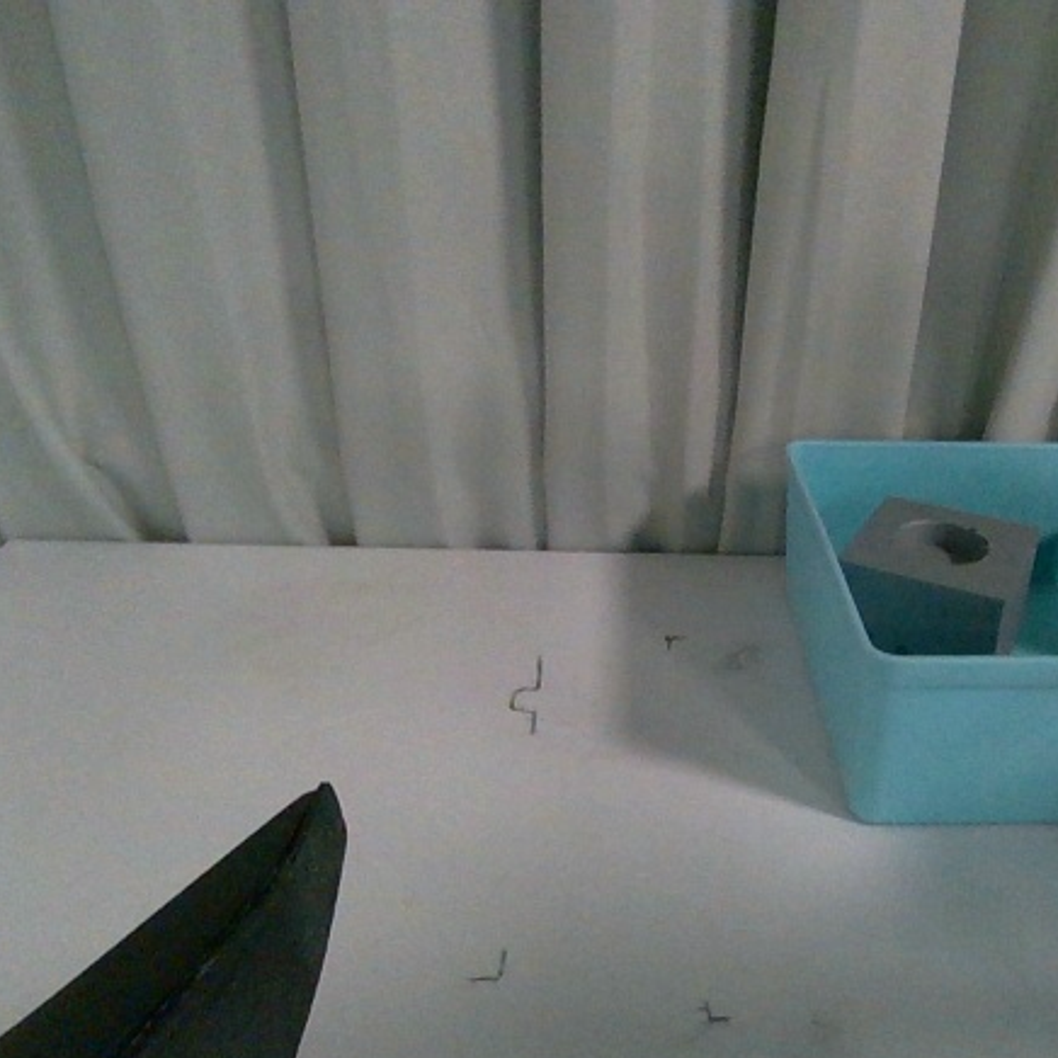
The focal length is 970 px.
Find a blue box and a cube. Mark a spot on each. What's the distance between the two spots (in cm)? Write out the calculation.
Blue box: at (1037, 734), depth ≈ 42.2 cm
Cube: at (935, 576), depth ≈ 49.2 cm
Difference across the image ≈ 7.4 cm
Depth difference = 49.2 - 42.2 = 7.0 cm
Distance = √(difference across the image² + depth difference²) = √(7.4² + 7.0²) = 10.2 cm
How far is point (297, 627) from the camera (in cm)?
59.2
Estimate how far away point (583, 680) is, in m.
0.553
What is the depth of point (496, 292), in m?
0.569
